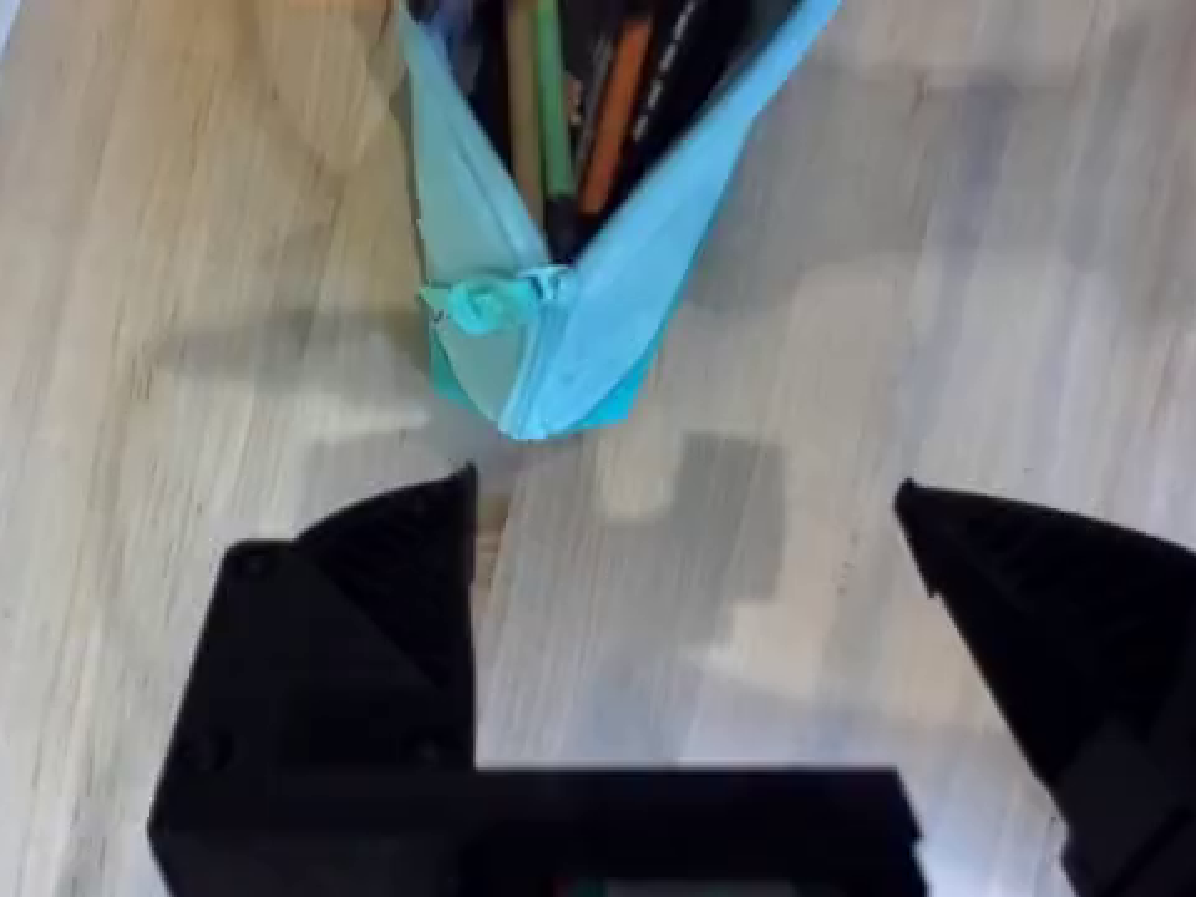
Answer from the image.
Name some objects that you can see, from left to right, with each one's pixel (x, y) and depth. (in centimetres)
light blue pencil case: [539, 347], 27.8 cm
green pencil: [559, 178], 31.7 cm
orange pencil: [619, 100], 32.5 cm

